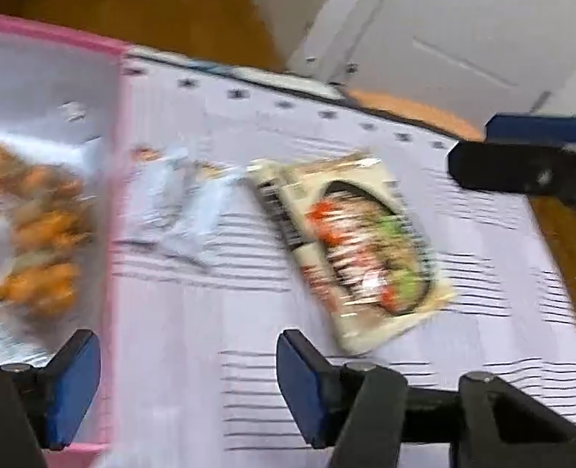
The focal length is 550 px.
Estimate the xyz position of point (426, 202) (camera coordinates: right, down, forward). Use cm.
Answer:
(15.2, -3.3, 58.6)

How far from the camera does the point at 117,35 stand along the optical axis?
1260 mm

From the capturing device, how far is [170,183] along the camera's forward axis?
1.353 ft

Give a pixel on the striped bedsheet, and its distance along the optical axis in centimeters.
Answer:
(256,397), 35.8 centimeters

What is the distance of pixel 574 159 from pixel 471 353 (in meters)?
0.34

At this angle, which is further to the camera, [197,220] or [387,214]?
[387,214]

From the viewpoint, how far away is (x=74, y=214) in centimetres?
33.6

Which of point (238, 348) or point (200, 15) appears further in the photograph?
point (200, 15)

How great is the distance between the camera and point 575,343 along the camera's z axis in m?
0.58

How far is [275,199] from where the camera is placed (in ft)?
1.49

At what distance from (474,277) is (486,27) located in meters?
1.22

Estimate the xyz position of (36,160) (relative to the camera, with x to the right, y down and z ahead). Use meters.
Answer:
(-0.193, -0.057, 0.392)

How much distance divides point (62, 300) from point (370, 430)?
0.24m

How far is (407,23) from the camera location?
56.74 inches

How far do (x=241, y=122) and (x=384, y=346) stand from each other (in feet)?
0.83

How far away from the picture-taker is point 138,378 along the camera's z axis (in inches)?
12.91

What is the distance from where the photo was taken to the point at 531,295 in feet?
1.91

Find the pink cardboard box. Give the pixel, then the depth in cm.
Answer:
[110, 216], 28.3 cm

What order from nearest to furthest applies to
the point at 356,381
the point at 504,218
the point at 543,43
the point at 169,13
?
the point at 356,381
the point at 504,218
the point at 169,13
the point at 543,43
